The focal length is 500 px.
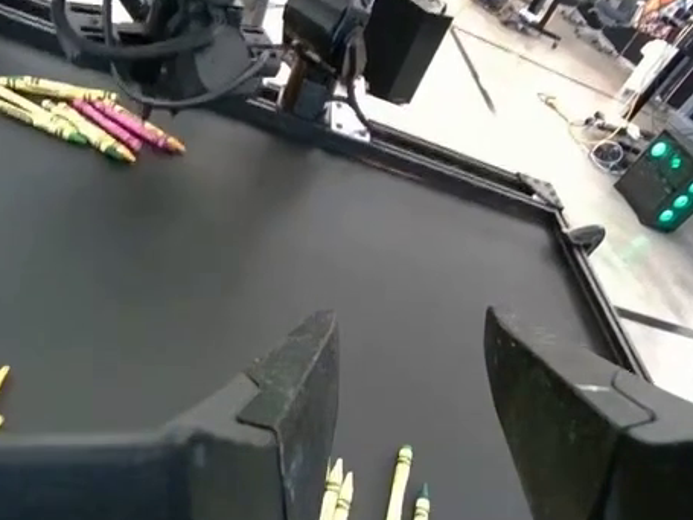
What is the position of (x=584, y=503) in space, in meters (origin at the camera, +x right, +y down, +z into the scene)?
(0.033, 0.034, 0.068)

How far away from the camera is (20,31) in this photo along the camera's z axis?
0.507m

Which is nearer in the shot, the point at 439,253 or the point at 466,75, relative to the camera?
the point at 439,253

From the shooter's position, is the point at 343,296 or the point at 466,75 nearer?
the point at 343,296

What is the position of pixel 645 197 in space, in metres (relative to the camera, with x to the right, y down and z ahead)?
(1.947, -0.407, 3.141)

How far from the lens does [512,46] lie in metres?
4.836

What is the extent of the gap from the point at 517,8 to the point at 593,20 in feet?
2.681

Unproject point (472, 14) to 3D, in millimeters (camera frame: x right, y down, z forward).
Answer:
(1325, -2566, 5059)

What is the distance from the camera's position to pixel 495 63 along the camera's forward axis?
4.362 m

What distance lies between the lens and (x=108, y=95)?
1.612 ft

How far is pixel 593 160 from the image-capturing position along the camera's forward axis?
3.551 meters

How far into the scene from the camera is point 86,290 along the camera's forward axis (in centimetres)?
34.1

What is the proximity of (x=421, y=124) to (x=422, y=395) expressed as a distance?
8.732 ft

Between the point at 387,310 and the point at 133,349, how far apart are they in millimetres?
208

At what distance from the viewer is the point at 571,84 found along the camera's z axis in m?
4.608

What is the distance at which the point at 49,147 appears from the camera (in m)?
0.423

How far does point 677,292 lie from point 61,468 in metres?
3.154

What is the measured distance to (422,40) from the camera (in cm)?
256.7

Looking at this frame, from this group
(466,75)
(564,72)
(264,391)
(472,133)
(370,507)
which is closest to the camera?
(264,391)

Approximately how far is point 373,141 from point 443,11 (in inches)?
90.63

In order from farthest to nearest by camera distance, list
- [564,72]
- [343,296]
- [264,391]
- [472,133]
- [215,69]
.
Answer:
[564,72], [472,133], [343,296], [215,69], [264,391]

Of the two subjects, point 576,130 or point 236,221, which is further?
point 576,130

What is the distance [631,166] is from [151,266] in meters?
3.645
